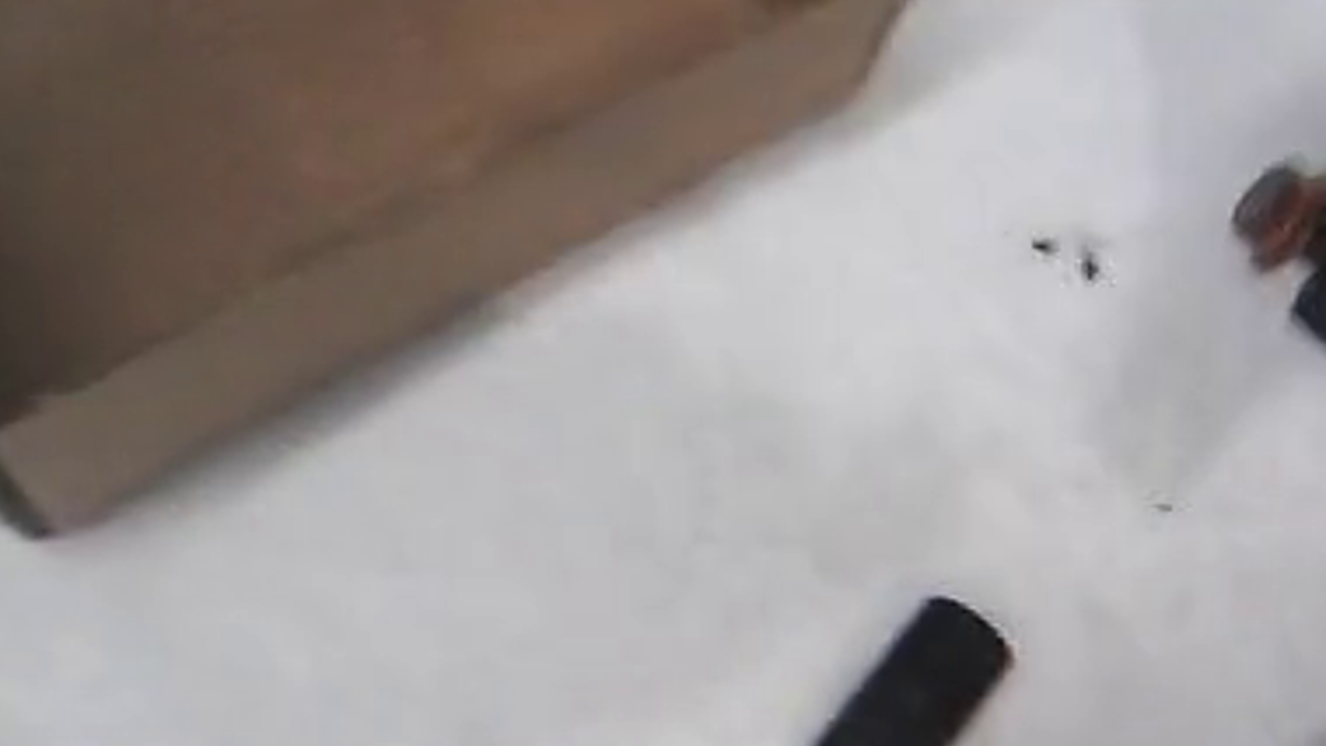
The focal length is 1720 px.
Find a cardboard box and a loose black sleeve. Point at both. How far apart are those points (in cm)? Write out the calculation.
Cardboard box: pixel (474, 218), depth ≈ 24.2 cm
Loose black sleeve: pixel (904, 712), depth ≈ 26.6 cm
Gap in the image plane ≈ 9.4 cm
Depth gap = 26.6 - 24.2 = 2.4 cm
Total distance = sqrt(gap in the image plane^2 + depth gap^2) = sqrt(9.4^2 + 2.4^2) = 9.7 cm
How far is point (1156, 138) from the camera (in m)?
0.320
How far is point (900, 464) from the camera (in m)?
0.290
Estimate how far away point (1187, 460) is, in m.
0.304
